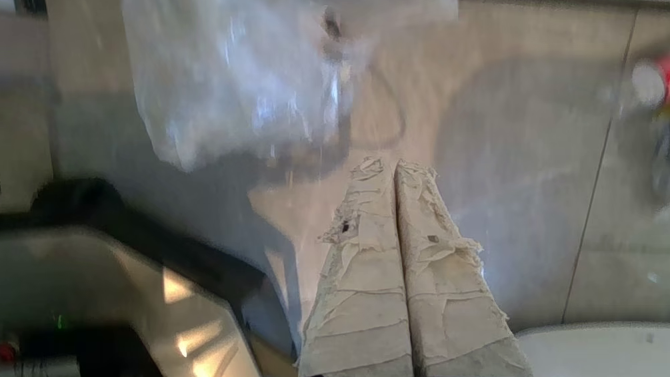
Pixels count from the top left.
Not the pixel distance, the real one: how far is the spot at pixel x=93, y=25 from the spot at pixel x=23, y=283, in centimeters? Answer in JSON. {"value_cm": 34.0}
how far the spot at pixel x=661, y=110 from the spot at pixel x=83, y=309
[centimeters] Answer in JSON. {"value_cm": 81.3}
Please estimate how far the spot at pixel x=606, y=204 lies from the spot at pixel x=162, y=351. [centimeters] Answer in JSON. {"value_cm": 66.7}
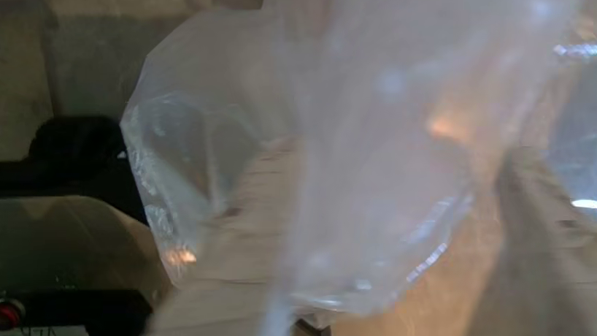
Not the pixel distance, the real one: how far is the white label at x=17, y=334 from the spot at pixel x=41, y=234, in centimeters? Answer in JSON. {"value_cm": 12.1}
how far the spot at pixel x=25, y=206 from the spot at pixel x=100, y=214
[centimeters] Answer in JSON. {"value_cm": 6.1}
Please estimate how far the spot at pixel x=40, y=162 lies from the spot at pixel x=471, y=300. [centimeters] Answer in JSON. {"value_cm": 59.4}
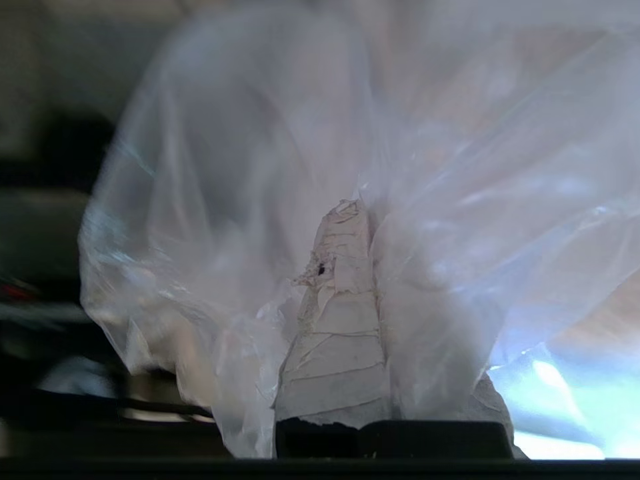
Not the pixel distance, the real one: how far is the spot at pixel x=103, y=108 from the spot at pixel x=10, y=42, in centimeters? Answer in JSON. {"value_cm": 12.8}
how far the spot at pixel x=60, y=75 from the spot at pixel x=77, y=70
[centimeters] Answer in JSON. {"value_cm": 2.6}
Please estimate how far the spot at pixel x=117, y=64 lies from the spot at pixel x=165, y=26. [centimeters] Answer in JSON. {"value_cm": 8.6}
